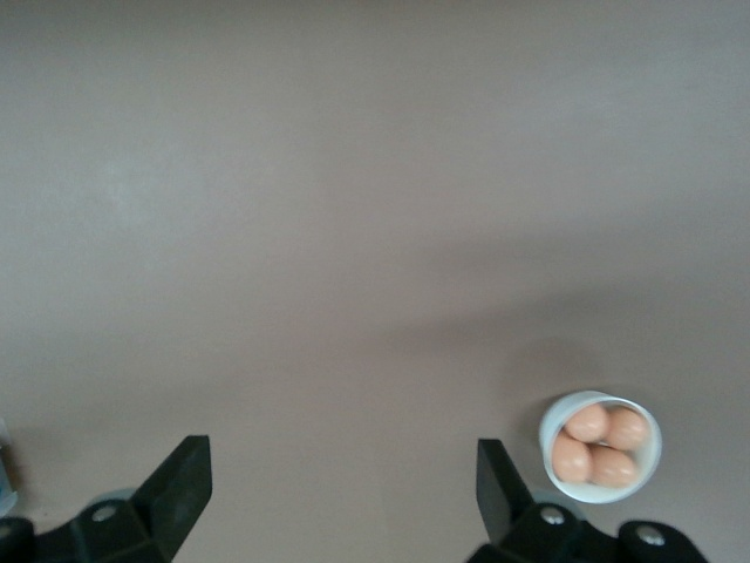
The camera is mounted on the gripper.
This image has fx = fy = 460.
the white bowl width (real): 5 inches
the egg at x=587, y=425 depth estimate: 18 inches
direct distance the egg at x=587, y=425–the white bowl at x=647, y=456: 3 inches
